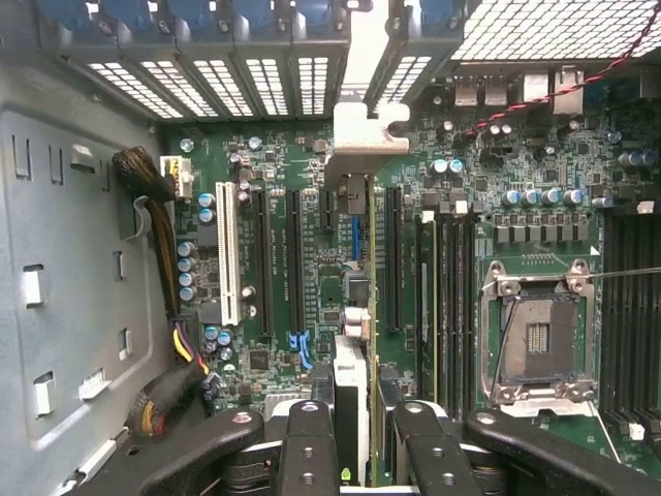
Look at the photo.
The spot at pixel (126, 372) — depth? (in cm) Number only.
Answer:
20.2
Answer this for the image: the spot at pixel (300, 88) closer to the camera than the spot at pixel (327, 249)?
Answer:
yes
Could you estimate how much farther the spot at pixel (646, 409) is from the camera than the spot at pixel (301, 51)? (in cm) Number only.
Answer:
11.9
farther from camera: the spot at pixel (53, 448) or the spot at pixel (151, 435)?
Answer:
spot at pixel (151, 435)
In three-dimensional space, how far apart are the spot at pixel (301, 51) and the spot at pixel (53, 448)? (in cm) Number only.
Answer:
17.0
